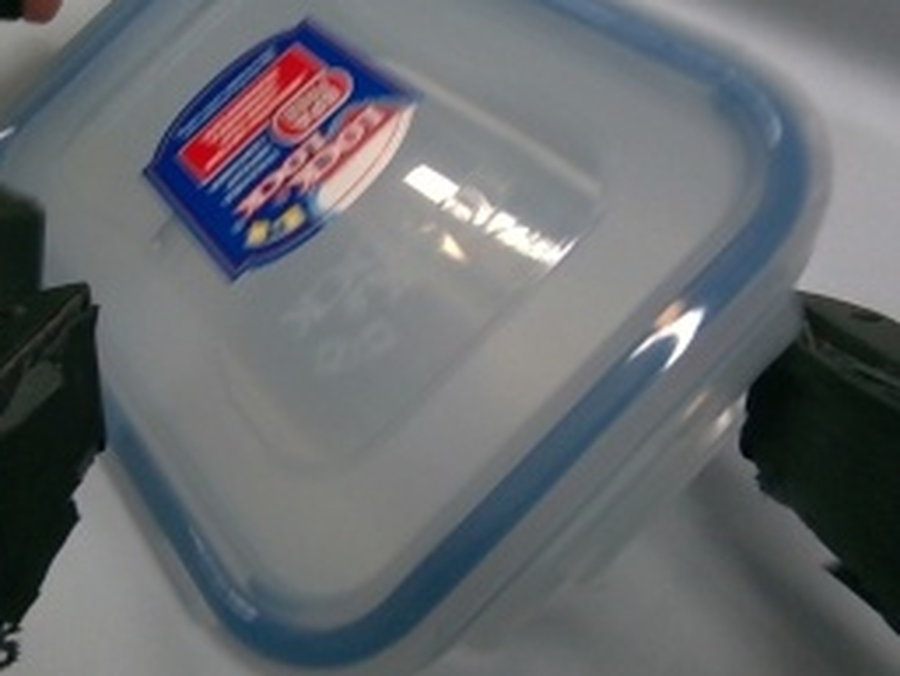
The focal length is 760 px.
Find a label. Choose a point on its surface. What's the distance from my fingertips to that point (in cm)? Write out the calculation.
Where the fingertips would meet: at (416, 324), depth ≈ 11.2 cm
Label: at (281, 141), depth ≈ 11.0 cm
Ahead = object depth − fingertip depth = 11.0 − 11.2 = -0.2 cm
Right of the fingertips ≈ -2.0 cm
Down from the fingertips ≈ -2.6 cm
Total distance = √(ahead² + right² + down²) = √((-0.2)² + (-2.0)² + (-2.6)²) = 3.3 cm
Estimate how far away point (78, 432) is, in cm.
8.4
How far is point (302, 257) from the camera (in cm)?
10.2
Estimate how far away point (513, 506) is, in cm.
8.0
